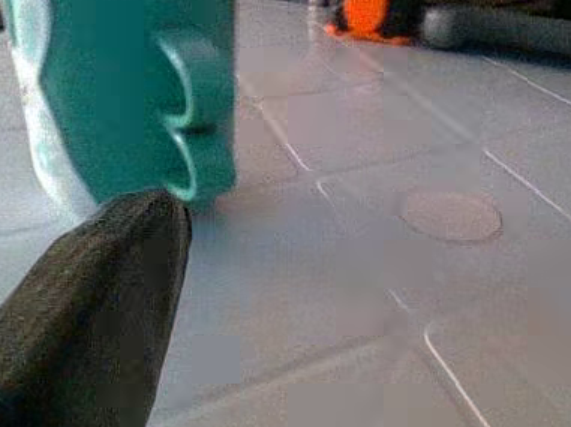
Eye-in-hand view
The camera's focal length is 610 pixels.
the surface at (63, 20) or the surface at (327, 194) in front: The surface at (63, 20)
deeper object, the surface at (403, 219) vs the surface at (29, 93): The surface at (403, 219)
depth of the surface at (295, 188): 0.271 m
